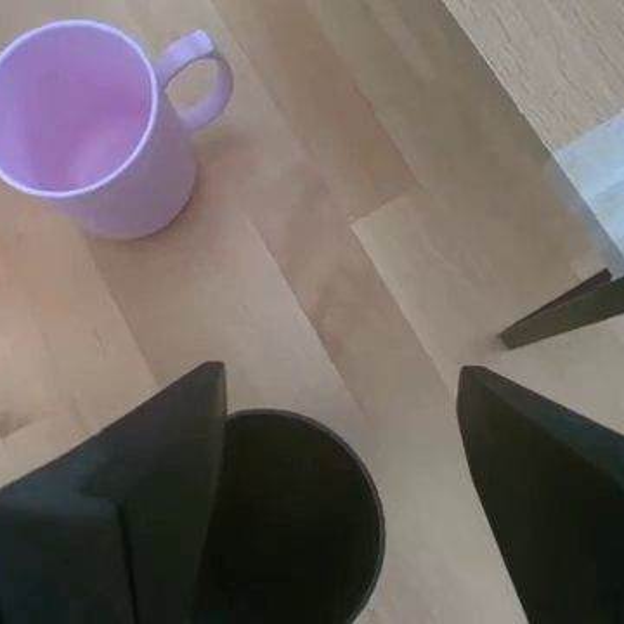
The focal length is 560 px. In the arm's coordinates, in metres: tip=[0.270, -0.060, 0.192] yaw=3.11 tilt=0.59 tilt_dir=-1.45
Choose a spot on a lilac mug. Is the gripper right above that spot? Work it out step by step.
Lilac mug: pixel (92, 129)
Where the gripper would land: (348, 428)
Error right in the image ≈ -0.144 m
Error up in the image ≈ 0.168 m
Image right, in the arm's axes = (cos(yaw), sin(yaw)) = (cos(3.11), sin(3.11)) = (-1.000, 0.032)
Image up, in the arm's axes = (-sin(yaw), cos(yaw)) = (-0.032, -1.000)
Move = error right × image right + error up × image up = -0.144 × (-1.000, 0.032) + 0.168 × (-0.032, -1.000) = (0.139, -0.173) m
Target = tip + move = (0.270, -0.060) + (0.139, -0.173) = (0.409, -0.233) m
Distance to move = √(0.139² + (-0.173)²) = 0.222 m
Lined up (within 0.02 m)? 0.222 ≥ 0.02, so no
